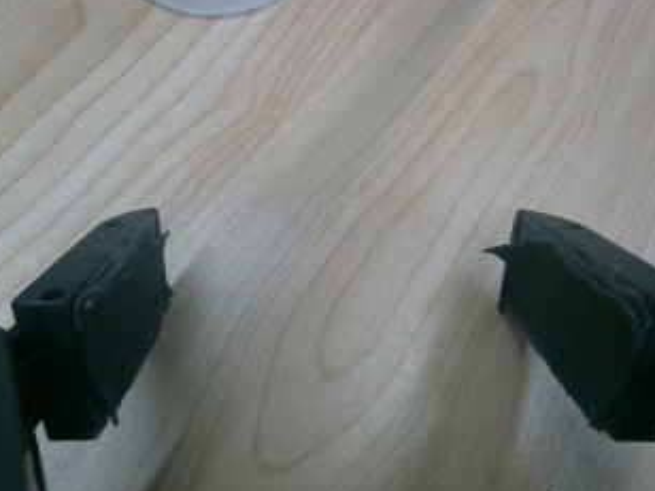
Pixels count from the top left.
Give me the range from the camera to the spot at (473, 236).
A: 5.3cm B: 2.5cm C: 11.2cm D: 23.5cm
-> C
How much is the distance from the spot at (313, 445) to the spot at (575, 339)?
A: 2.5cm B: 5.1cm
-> B
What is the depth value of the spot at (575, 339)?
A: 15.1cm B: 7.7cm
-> B
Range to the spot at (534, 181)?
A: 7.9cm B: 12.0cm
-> B
